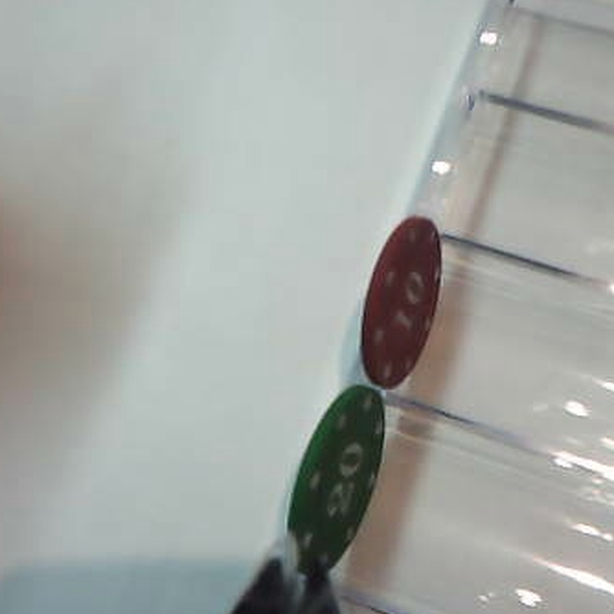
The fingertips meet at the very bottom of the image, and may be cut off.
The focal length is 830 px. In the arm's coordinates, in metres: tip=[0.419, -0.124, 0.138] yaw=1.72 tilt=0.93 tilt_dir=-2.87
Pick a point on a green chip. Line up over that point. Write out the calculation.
Green chip: at (342, 458)
Going straight down, the gripper lands at: (392, 610)
Offset right in the image ≈ -0.007 m
Offset up in the image ≈ 0.026 m
Image right, in the arm's axes = (cos(yaw), sin(yaw)) = (cos(1.72), sin(1.72)) = (-0.149, 0.989)
Image up, in the arm's axes = (-sin(yaw), cos(yaw)) = (-0.989, -0.149)
Move = offset right * image right + offset up * image up = -0.007 * (-0.149, 0.989) + 0.026 * (-0.989, -0.149) = (-0.025, -0.011) m
Goal = tip + move = (0.419, -0.124) + (-0.025, -0.011) = (0.394, -0.135) m
Distance to move = sqrt((-0.025)^2 + (-0.011)^2) = 0.027 m
Already lined up (within 0.02 m)? 0.027 >= 0.02, so no
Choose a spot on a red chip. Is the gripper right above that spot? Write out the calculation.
Red chip: at (403, 285)
Going straight down, the gripper lands at: (392, 610)
Offset right in the image ≈ 0.005 m
Offset up in the image ≈ 0.062 m
Image right, in the arm's axes = (cos(yaw), sin(yaw)) = (cos(1.72), sin(1.72)) = (-0.149, 0.989)
Image up, in the arm's axes = (-sin(yaw), cos(yaw)) = (-0.989, -0.149)
Move = offset right * image right + offset up * image up = 0.005 * (-0.149, 0.989) + 0.062 * (-0.989, -0.149) = (-0.062, -0.004) m
Goal = tip + move = (0.419, -0.124) + (-0.062, -0.004) = (0.357, -0.128) m
Distance to move = sqrt((-0.062)^2 + (-0.004)^2) = 0.062 m
Lined up (within 0.02 m)? 0.062 >= 0.02, so no
